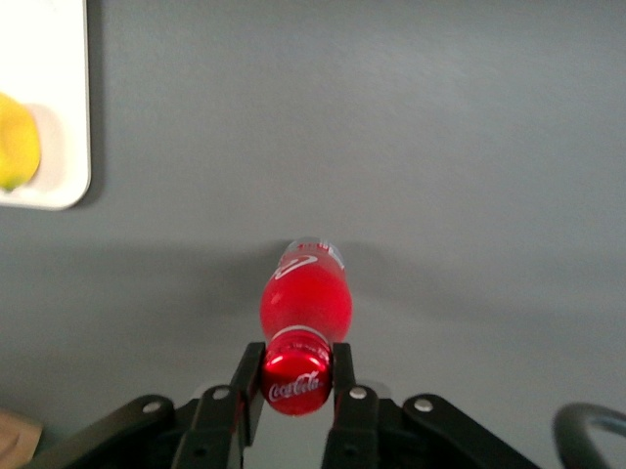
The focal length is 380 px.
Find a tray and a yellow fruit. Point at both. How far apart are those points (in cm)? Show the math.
Tray: at (46, 117), depth ≈ 34.3 cm
Yellow fruit: at (16, 142), depth ≈ 31.5 cm
Difference in the image plane ≈ 3.0 cm
Depth difference = 34.3 - 31.5 = 2.8 cm
Distance = √(difference in the image plane² + depth difference²) = √(3.0² + 2.8²) = 4.1 cm
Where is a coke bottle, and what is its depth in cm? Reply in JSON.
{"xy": [305, 304], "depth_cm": 17.2}
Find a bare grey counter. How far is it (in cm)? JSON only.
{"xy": [460, 137], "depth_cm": 35.6}
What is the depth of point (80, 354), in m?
0.391
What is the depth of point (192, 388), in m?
0.402
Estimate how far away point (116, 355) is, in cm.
39.3
